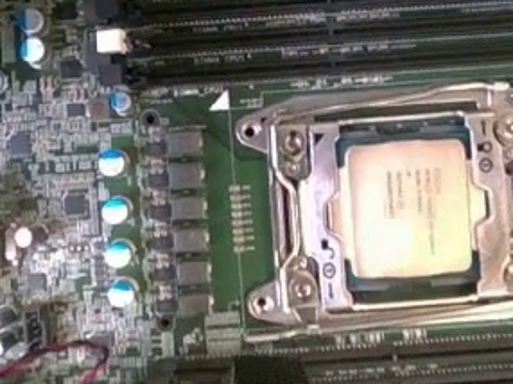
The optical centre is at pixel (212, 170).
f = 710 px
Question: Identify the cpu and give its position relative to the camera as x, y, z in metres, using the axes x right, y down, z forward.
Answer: (0.060, 0.010, 0.219)

